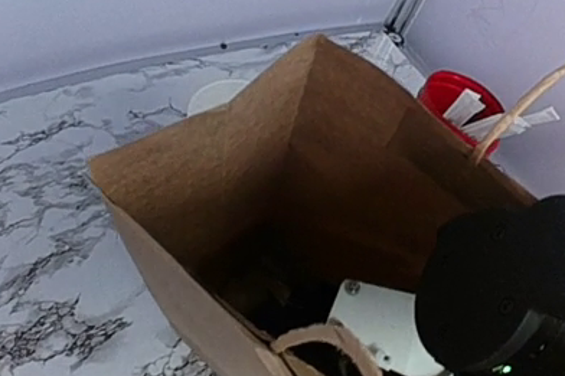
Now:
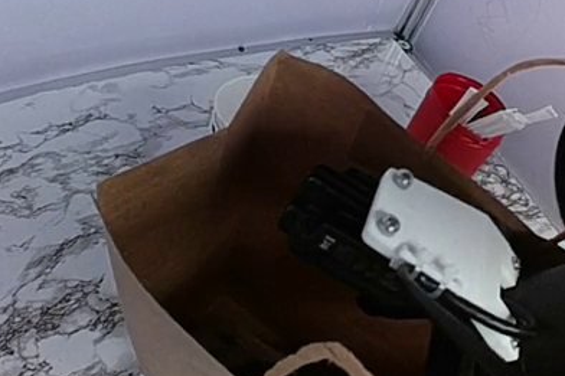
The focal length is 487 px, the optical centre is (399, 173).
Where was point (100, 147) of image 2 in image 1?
[74, 157]
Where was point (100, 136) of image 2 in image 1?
[74, 144]
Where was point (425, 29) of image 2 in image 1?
[417, 21]
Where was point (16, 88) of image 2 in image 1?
out of view
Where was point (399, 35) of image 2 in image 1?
[390, 27]
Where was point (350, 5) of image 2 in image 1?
out of view
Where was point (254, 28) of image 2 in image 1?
[236, 23]
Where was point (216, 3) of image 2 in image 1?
out of view
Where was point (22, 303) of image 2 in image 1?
out of view
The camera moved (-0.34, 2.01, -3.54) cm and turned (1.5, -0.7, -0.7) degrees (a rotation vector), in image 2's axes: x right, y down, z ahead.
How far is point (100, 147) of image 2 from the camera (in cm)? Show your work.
Same point in image 1: (74, 157)
Lens distortion: too large to triangulate
Estimated depth ≈ 49.8 cm
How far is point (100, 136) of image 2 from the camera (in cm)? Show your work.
Same point in image 1: (74, 144)
Lens distortion: too large to triangulate
Estimated depth ≈ 50.7 cm
